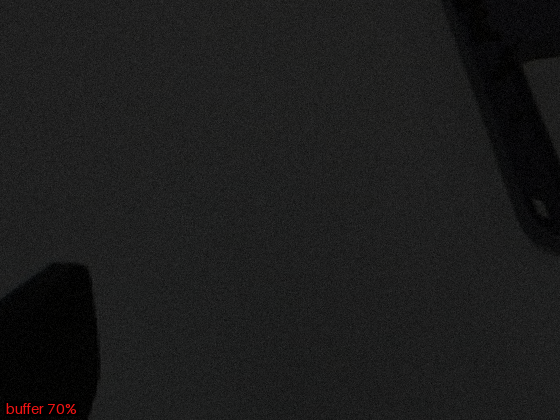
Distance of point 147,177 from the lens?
About 15.6 inches.
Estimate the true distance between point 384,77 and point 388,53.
About 0.6 inches.
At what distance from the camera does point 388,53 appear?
About 16.8 inches.
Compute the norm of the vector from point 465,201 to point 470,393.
About 3.2 inches.
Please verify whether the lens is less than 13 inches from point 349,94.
No.
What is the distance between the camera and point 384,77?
About 16.5 inches.
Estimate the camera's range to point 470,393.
About 12.6 inches.
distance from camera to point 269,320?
About 13.7 inches.
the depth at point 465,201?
About 14.6 inches.
